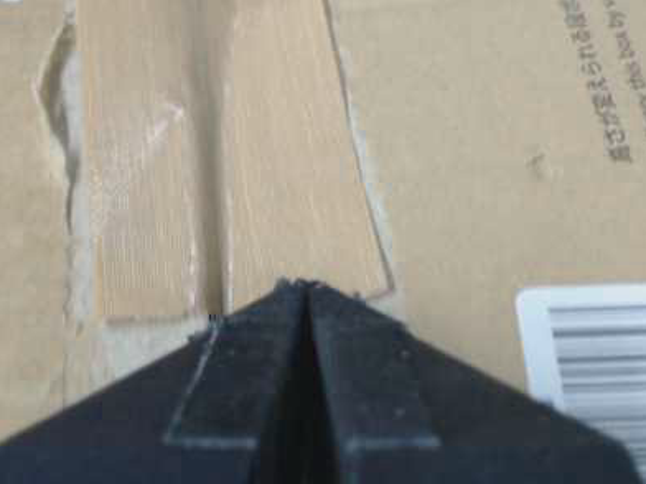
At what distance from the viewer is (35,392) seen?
16.2 centimetres

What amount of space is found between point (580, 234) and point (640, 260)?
0.42 inches

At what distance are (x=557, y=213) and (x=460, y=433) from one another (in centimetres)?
9.2

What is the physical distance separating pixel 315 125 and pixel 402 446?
101mm

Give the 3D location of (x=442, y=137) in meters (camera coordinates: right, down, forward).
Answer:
(0.021, -0.019, 0.192)

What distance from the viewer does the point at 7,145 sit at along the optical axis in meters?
0.188

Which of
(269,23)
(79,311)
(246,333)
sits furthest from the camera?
(269,23)

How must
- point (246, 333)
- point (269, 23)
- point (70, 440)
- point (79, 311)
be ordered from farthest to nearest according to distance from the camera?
point (269, 23)
point (79, 311)
point (246, 333)
point (70, 440)

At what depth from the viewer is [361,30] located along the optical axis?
0.204 m

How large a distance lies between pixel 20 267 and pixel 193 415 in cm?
8.0

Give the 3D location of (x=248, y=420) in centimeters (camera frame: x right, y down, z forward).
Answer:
(-0.7, 1.7, 10.3)

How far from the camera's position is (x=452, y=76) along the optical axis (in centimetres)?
20.0

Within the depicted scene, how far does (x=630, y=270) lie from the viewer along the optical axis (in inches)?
7.05

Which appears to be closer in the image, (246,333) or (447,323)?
(246,333)

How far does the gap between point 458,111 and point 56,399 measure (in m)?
0.088

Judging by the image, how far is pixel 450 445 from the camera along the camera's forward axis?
98 mm

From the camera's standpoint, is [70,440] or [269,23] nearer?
[70,440]

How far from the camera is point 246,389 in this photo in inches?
4.40

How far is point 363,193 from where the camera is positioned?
18.3 cm

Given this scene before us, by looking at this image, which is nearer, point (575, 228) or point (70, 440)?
point (70, 440)

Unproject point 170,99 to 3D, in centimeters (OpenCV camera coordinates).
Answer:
(-2.7, -2.5, 19.1)

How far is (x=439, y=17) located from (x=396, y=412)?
119mm

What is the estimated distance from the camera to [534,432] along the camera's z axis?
100mm
